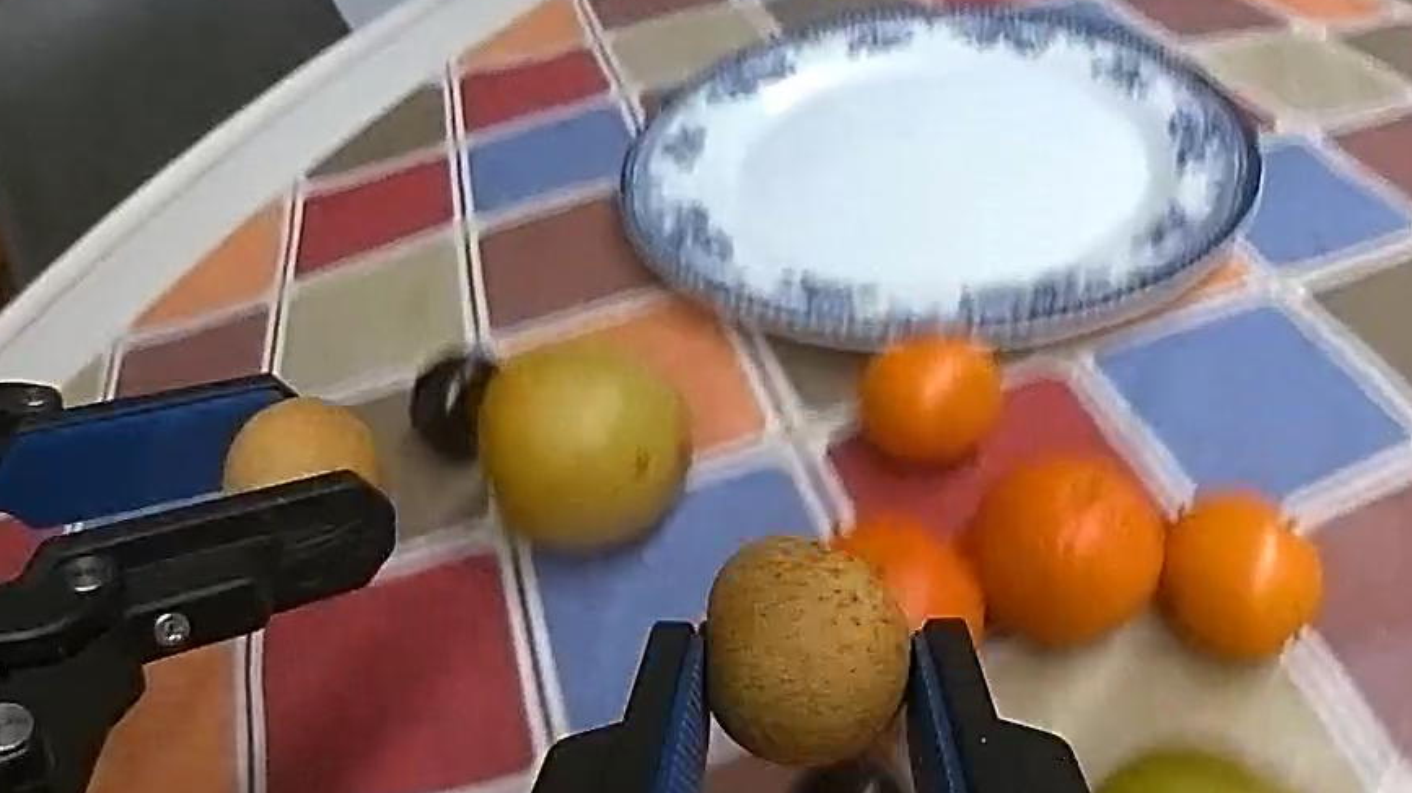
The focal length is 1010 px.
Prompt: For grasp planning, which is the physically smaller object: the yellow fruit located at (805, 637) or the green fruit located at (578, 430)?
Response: The yellow fruit.

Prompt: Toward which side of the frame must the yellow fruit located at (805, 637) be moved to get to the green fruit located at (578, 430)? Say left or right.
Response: Left.

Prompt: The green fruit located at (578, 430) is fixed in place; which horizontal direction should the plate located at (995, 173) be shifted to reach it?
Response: Left.

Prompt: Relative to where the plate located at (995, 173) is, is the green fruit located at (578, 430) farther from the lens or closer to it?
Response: Closer.

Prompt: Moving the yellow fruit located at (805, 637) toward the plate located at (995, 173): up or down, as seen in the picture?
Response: Up.

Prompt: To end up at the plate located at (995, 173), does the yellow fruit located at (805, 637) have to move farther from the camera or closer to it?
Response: Farther.

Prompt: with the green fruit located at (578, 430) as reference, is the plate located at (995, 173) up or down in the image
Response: Up.

